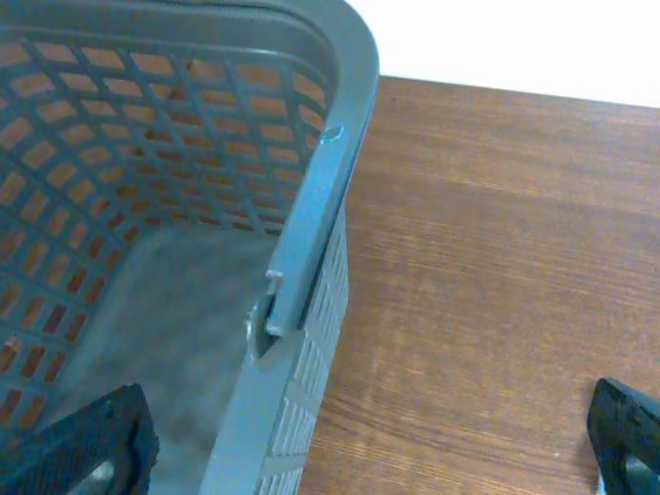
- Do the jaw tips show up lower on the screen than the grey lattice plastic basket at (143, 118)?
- Yes.
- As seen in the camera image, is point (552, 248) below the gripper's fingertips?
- No.
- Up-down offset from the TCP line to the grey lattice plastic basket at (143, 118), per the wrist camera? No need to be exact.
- Nudge it 11 mm up.
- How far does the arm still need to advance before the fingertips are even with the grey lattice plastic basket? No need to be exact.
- 280 mm or so.
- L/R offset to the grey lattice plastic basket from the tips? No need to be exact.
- Just about 177 mm to the left.
